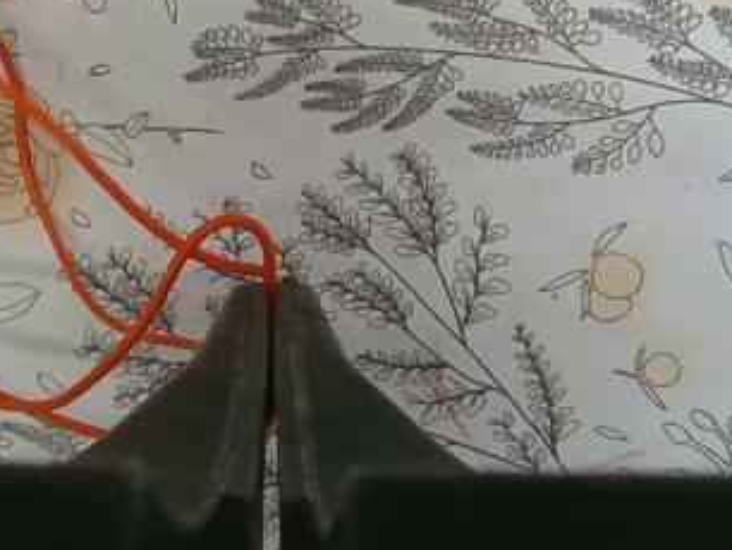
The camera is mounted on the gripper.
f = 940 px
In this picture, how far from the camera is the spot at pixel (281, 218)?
0.179 m

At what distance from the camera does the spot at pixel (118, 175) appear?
0.178 m

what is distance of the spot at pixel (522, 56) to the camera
0.167 m

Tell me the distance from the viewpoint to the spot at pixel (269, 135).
0.174 m

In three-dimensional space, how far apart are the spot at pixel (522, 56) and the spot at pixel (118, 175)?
0.079 m

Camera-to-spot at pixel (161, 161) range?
0.177 m

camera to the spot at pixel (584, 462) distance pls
0.190 m

